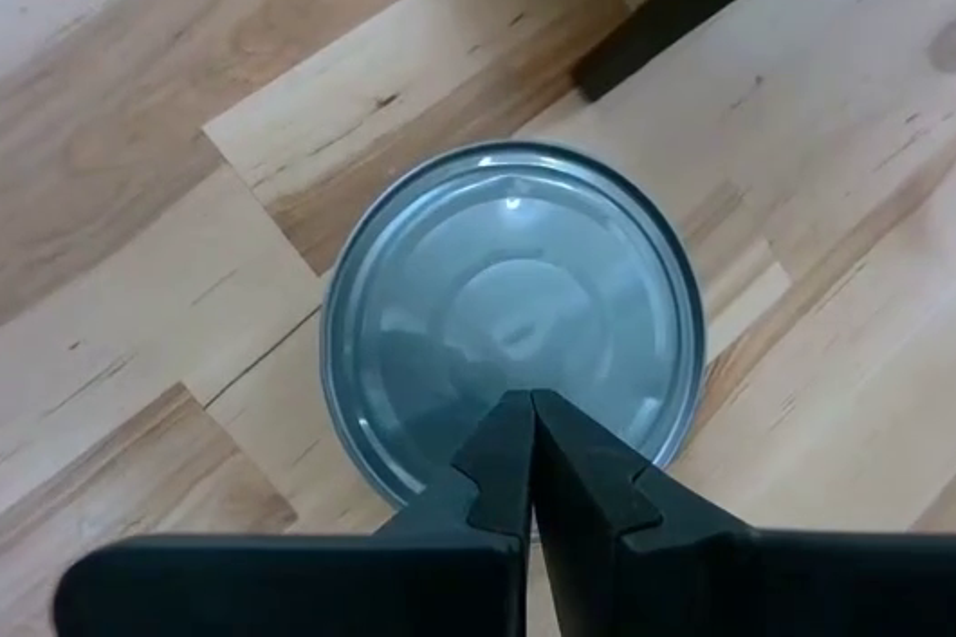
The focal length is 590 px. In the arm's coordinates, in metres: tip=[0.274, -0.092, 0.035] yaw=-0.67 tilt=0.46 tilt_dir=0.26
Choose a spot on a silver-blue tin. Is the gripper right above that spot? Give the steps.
Silver-blue tin: at (511, 331)
Spot straight below the gripper: (472, 393)
Gap right in the image ≈ 0.003 m
Gap up in the image ≈ 0.017 m
Image right, in the arm's axes = (cos(yaw), sin(yaw)) = (cos(-0.67), sin(-0.67)) = (0.784, -0.621)
Image up, in the arm's axes = (-sin(yaw), cos(yaw)) = (0.621, 0.784)
Move = gap right × image right + gap up × image up = 0.003 × (0.784, -0.621) + 0.017 × (0.621, 0.784) = (0.013, 0.011) m
Target = tip + move = (0.274, -0.092) + (0.013, 0.011) = (0.287, -0.081) m
Length of the move = √(0.013² + 0.011²) = 0.017 m
Lined up (within 0.02 m)? 0.017 < 0.02, so yes
